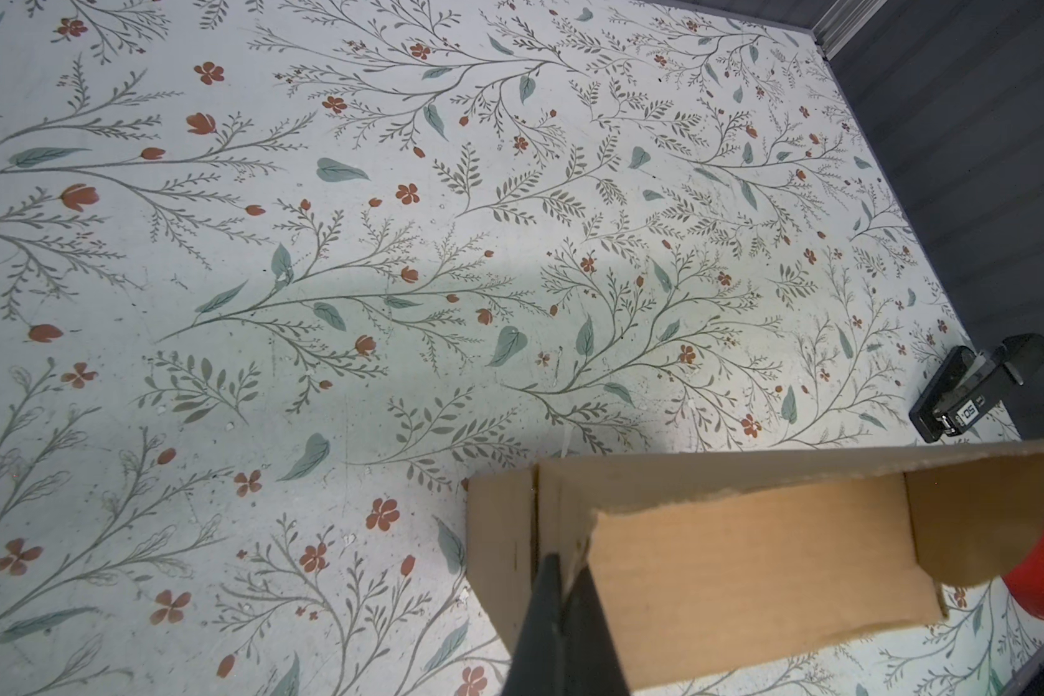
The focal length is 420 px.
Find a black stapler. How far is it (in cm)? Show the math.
Location: (970, 383)
Edge pixels: (914, 426), (1027, 333)
Apparent size = sqrt((1027 - 914)^2 + (426 - 333)^2) = 146 px
True size ≈ 14.8 cm
Depth = focal length * true size / apparent size = 420 * 14.8 / 146 = 42.6 cm
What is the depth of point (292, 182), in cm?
27.1
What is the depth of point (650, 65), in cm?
44.6
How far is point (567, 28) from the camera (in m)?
0.417
